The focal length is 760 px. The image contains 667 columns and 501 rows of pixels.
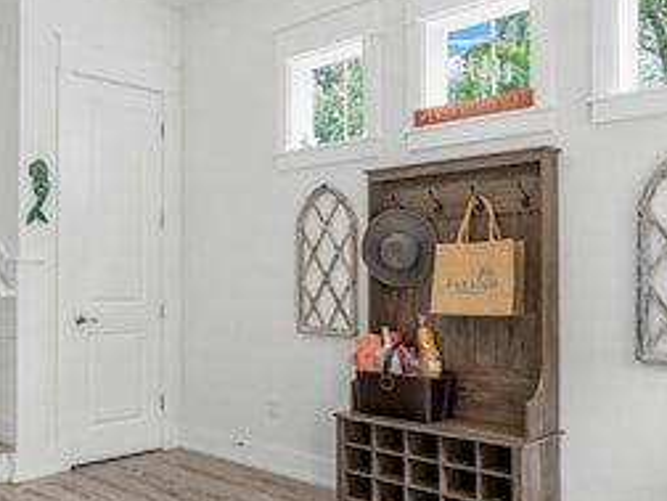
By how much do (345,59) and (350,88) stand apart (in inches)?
6.6

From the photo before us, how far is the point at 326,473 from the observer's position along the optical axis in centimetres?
414

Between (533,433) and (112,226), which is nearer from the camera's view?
(533,433)

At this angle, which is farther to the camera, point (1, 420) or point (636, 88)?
point (1, 420)

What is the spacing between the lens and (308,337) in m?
4.28

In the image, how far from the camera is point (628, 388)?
125 inches

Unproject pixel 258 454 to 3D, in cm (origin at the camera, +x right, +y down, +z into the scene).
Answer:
(-47, 122, 446)

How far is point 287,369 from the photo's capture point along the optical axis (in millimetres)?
4369

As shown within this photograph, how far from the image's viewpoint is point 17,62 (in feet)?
13.8

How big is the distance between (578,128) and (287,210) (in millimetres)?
1679

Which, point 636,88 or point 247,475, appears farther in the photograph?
point 247,475

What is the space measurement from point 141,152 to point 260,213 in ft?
3.03

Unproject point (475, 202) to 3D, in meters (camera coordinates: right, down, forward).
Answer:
(0.60, -0.20, 3.53)

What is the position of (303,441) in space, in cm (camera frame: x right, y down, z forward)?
(-19, 108, 427)

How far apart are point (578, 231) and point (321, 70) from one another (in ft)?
6.05

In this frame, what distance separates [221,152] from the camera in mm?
4795

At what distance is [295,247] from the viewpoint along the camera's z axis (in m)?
4.37

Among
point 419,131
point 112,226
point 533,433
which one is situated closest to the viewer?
point 533,433

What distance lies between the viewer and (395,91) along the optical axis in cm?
396

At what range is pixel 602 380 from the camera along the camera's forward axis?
10.7ft

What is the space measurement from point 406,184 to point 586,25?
100cm

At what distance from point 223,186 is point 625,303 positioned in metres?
2.49

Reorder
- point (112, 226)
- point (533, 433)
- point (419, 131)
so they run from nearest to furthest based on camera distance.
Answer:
1. point (533, 433)
2. point (419, 131)
3. point (112, 226)
